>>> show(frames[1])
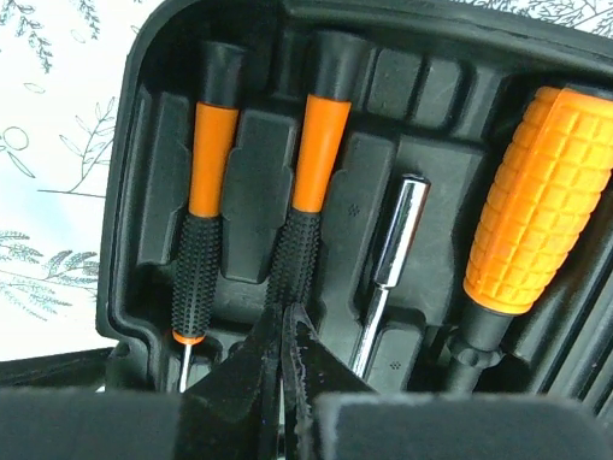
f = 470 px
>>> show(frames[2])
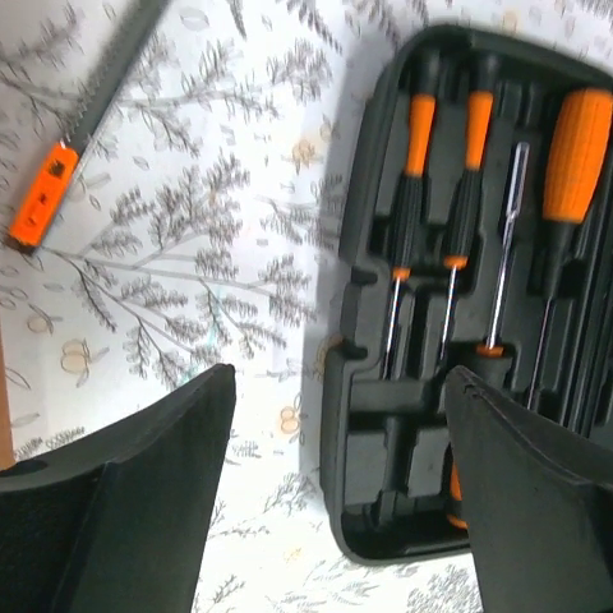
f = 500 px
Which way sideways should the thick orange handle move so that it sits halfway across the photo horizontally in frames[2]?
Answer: right
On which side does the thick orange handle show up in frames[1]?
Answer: right
